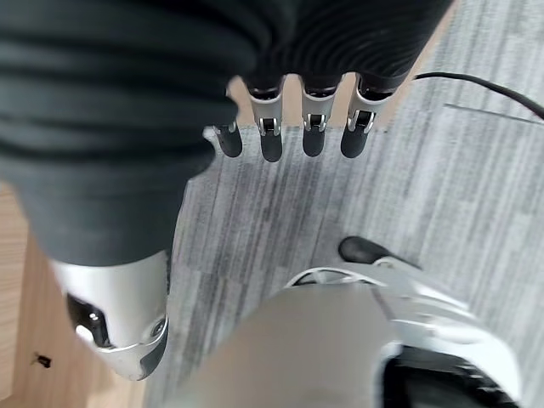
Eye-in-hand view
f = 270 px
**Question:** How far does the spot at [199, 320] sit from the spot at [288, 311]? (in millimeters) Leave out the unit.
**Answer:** 576

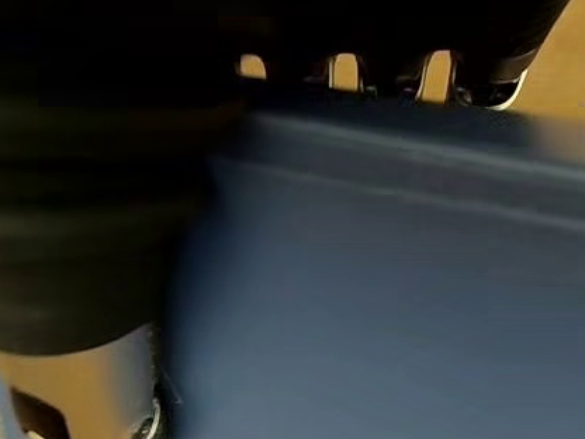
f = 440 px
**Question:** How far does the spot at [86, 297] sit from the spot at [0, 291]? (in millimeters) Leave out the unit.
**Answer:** 12

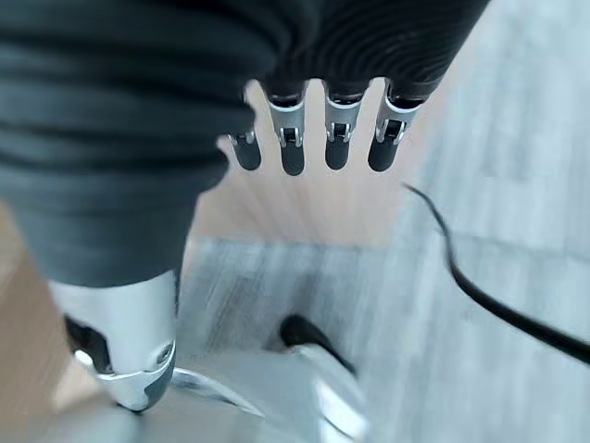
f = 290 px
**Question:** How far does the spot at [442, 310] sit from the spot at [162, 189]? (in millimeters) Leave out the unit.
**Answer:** 648

